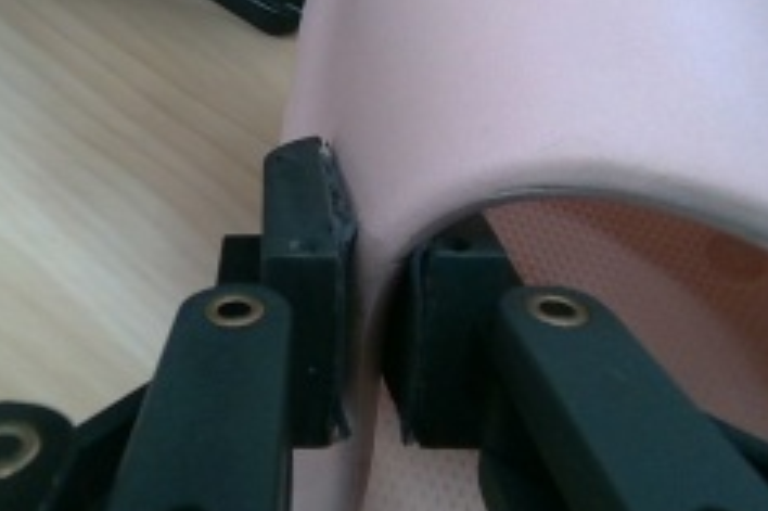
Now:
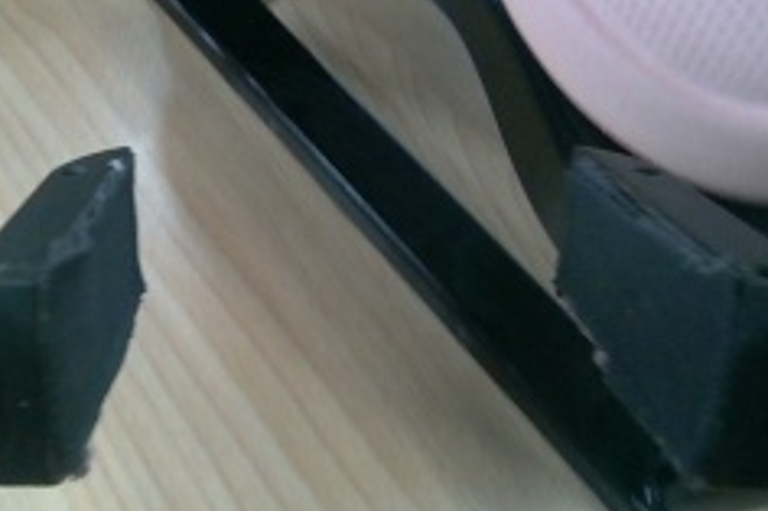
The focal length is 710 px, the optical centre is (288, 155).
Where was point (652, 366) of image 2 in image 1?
on the gripper
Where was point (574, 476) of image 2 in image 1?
[233, 18]
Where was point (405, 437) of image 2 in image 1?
[112, 16]
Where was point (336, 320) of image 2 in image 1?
out of view
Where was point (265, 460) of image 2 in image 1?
[10, 43]
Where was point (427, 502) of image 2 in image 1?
[129, 45]
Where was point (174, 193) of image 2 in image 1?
out of view
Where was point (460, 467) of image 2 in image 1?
[152, 25]
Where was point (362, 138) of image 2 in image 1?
out of view
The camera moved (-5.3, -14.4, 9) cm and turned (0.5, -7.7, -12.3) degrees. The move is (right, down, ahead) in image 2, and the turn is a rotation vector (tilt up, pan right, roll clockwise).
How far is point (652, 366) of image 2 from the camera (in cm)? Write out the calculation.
Match in image 1: it moves with the camera, so can't triangulate
Depth by eye ≈ 8.0 cm
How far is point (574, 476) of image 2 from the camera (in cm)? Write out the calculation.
Match in image 1: (233, 18)
Lens distortion: small
Without the rotation = (233, 18) rotated by (-0.5, 7.7, 12.3) degrees = (358, 26)
Disparity in y = 26 − 476 = -450 px
Pixels from centre = 26 − 155 = -129 px
Depth = (focal length × move down − pixels from centre × move ahead) / disparity = (710 × (-14.4) − (-129) × 9) / (-450) = (-10224 − (-1161)) / (-450) = -9063 / (-450) = 20.1 cm
